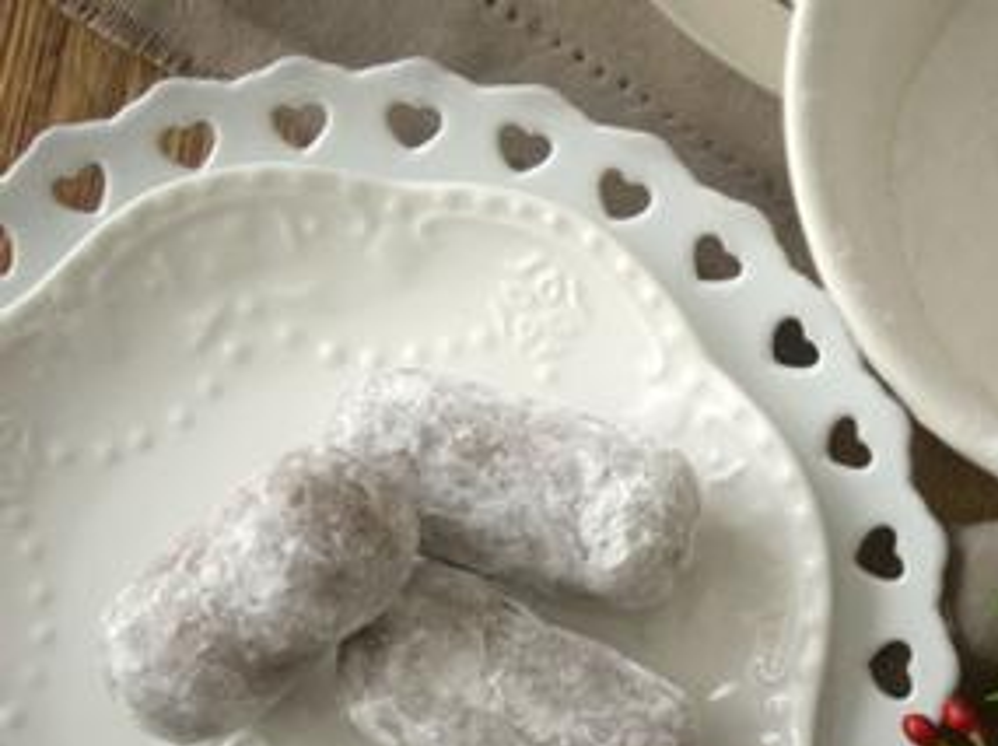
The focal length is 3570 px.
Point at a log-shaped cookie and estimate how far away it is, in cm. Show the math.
Location: (530, 488)
Endpoints: (337, 408), (688, 555)
Apparent size = √((688 − 337)² + (555 − 408)²) = 381 px
Physical size ≈ 6.6 cm
Distance = focal length × physical size / apparent size = 3570 × 6.6 / 381 = 61.8 cm
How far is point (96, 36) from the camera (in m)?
0.687
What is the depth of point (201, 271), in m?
0.649
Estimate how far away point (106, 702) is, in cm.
63.9
